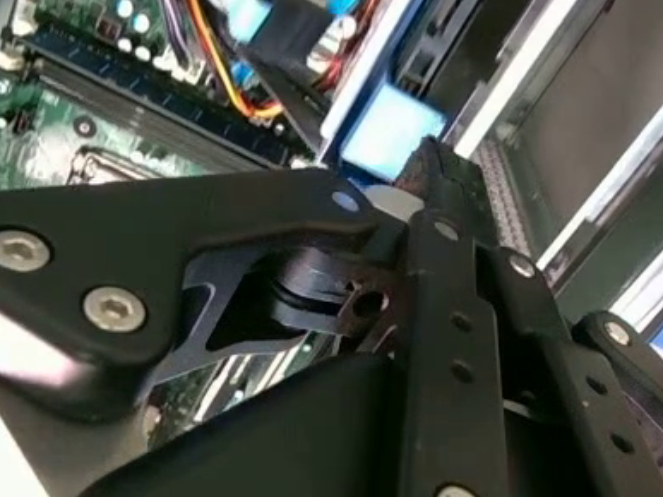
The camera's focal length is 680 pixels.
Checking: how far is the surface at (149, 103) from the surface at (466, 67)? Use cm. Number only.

19.1

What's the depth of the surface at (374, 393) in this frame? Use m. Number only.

0.084

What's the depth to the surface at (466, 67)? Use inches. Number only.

7.6

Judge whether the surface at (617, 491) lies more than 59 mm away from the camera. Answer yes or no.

Yes.

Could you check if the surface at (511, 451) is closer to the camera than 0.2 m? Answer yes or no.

Yes.

